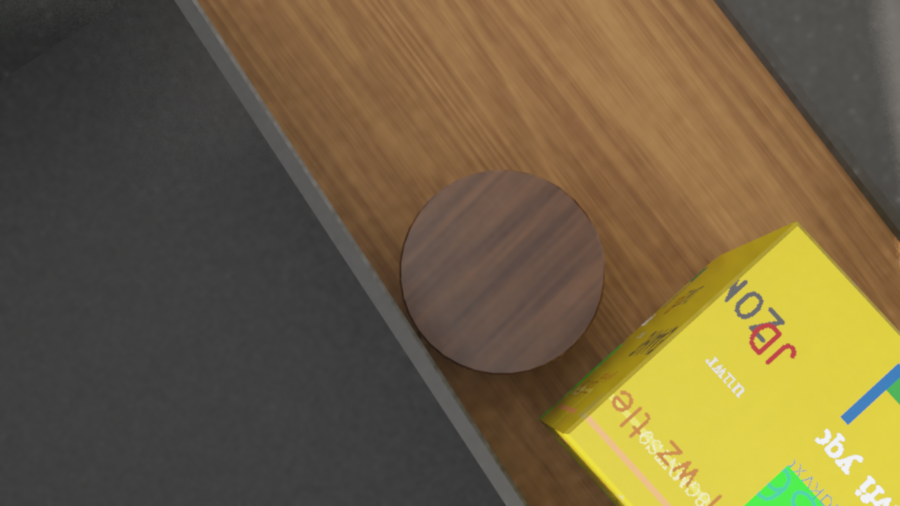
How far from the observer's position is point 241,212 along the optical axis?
1.248 ft

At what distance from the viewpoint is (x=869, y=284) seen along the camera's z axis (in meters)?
0.381

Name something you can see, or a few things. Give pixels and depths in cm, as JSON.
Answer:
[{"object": "cylinder", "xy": [502, 272], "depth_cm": 35.0}]

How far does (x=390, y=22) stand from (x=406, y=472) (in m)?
0.120

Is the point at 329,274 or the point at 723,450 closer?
the point at 723,450

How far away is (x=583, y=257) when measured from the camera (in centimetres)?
35.0

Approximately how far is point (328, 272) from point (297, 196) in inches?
0.86

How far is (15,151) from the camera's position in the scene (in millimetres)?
382

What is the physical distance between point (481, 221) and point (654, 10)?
0.083 meters

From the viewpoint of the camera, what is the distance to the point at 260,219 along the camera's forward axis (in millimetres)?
380

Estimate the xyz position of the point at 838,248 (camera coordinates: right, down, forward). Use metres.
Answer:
(0.103, -0.001, 0.382)

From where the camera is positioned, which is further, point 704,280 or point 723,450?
point 704,280

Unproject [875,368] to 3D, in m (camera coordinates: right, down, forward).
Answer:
(0.085, 0.023, 0.287)

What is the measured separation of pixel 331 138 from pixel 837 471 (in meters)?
0.165

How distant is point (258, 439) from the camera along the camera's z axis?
0.375 metres

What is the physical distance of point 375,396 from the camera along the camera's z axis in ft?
1.234

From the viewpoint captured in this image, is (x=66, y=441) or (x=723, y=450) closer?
(x=723, y=450)

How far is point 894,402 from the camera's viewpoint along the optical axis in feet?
0.939
